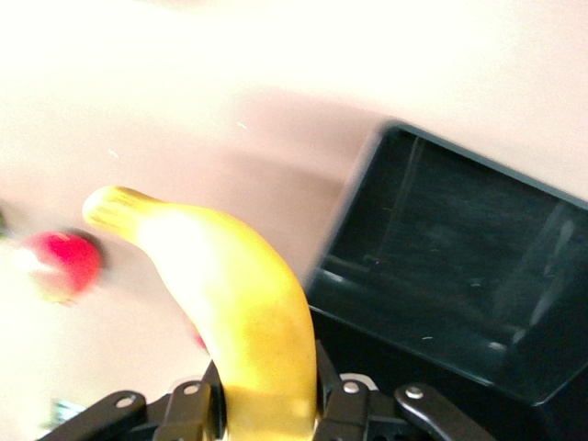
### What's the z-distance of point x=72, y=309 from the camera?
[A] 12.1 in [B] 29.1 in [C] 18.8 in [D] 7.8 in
C

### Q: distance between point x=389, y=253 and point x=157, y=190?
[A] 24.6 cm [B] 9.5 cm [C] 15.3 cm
A

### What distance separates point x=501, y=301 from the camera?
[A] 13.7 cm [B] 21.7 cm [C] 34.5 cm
C

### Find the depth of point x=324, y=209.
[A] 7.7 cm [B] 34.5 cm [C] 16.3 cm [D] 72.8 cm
B

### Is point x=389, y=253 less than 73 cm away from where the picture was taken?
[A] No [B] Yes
B

